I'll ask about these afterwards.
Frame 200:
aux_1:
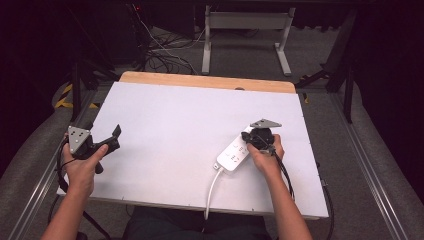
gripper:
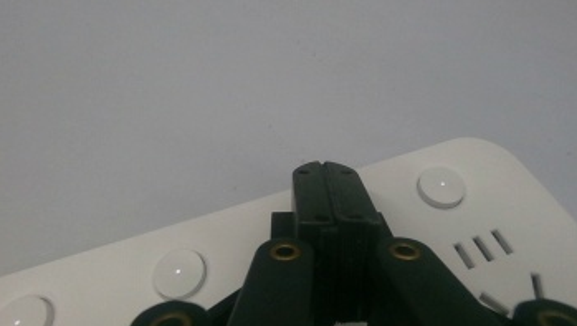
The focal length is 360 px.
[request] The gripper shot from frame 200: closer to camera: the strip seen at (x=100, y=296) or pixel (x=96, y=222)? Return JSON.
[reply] {"answer": "strip seen at (x=100, y=296)"}
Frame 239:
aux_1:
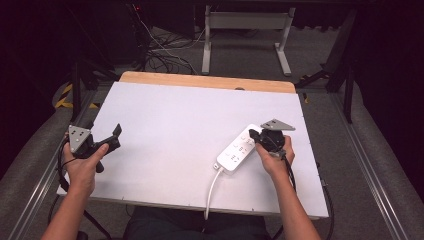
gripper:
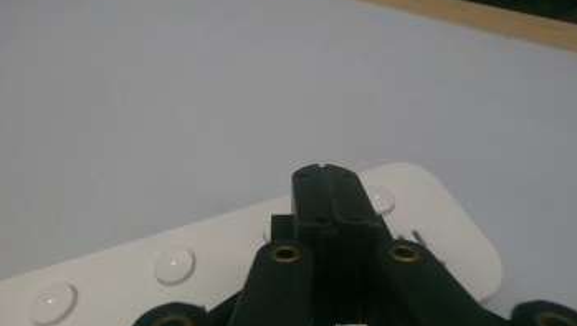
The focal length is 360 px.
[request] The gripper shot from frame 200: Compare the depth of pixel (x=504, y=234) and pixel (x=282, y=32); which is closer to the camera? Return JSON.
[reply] {"answer": "pixel (x=504, y=234)"}
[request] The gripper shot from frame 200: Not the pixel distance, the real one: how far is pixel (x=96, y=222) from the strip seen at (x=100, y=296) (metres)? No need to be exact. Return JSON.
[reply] {"answer_m": 0.06}
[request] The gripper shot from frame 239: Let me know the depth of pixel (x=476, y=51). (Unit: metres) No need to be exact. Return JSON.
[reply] {"answer_m": 0.30}
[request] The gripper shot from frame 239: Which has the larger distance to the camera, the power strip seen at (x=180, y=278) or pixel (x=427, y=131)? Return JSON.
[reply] {"answer": "pixel (x=427, y=131)"}
